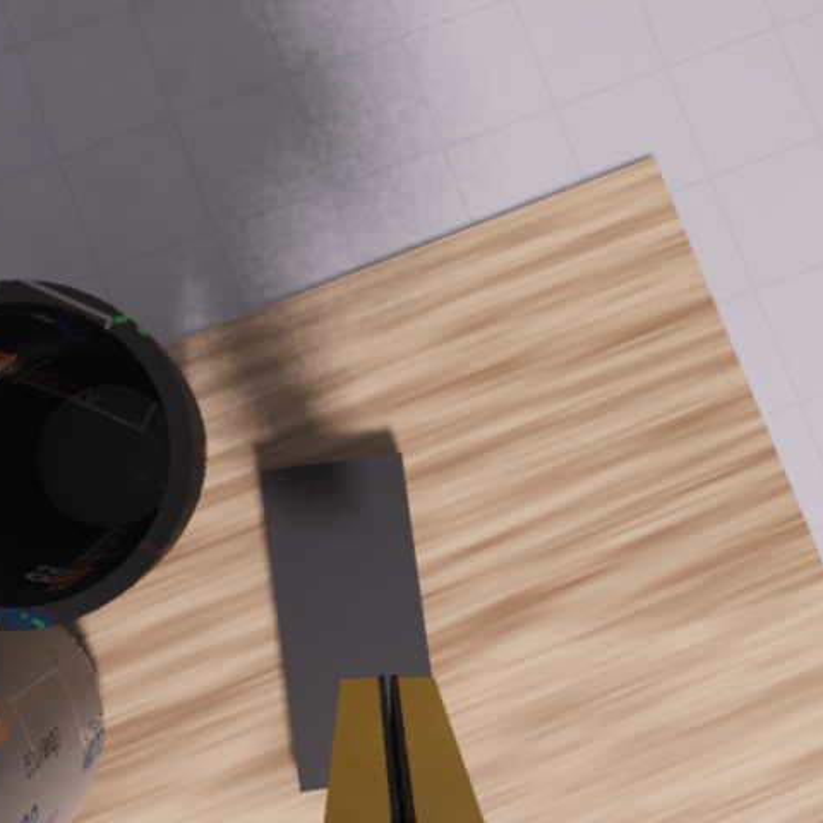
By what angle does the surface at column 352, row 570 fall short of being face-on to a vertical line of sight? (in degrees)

0

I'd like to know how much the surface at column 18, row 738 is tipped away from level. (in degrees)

90

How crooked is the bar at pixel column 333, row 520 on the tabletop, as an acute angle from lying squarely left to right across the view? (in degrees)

82

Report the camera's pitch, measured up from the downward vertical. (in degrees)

5

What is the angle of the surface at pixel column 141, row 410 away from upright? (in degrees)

90

